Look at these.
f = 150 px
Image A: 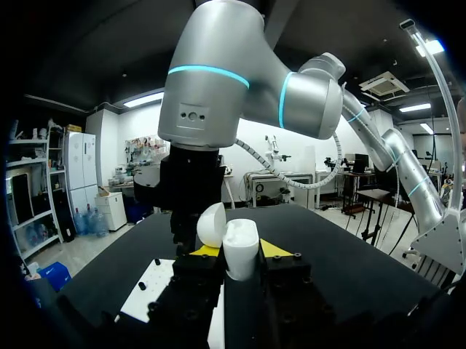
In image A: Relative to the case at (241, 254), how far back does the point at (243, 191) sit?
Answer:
9.8 feet
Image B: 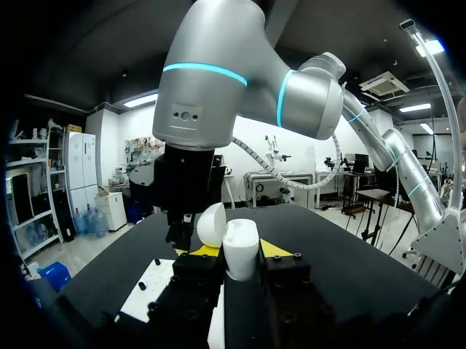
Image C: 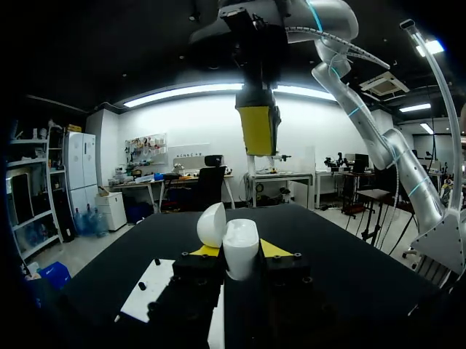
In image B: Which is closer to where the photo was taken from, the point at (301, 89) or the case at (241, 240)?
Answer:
the case at (241, 240)
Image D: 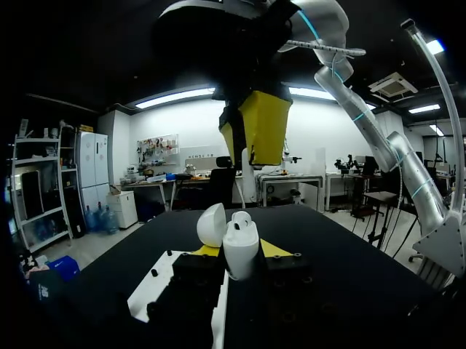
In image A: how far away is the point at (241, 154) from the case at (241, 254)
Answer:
9.8 feet
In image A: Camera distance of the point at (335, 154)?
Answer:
10.3 feet
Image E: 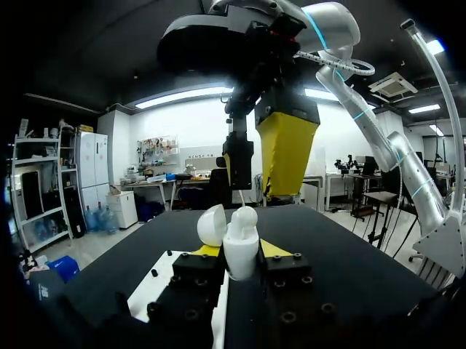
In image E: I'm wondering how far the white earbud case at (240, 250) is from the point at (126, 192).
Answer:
9.9 feet
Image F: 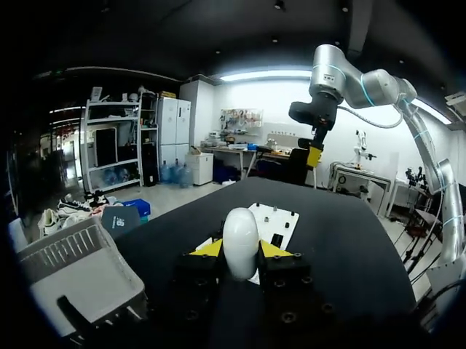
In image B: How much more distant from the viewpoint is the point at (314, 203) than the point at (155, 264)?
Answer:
8.2 feet
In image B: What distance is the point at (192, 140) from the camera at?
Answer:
0.4 feet
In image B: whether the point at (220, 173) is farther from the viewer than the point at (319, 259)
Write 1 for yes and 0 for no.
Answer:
1
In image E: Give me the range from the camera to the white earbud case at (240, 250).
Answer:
0.3 feet
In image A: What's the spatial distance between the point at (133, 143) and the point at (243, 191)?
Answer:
9.1 feet
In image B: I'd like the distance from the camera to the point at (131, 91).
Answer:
7.2 feet
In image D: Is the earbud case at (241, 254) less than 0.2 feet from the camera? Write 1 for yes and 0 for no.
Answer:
0
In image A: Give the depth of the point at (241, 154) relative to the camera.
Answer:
9.9 feet
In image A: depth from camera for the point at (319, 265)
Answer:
0.8 feet
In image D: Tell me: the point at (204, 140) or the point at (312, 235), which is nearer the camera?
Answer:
the point at (312, 235)
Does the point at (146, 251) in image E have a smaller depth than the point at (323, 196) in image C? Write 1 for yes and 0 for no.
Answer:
1
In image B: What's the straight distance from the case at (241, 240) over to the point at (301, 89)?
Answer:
0.5 feet
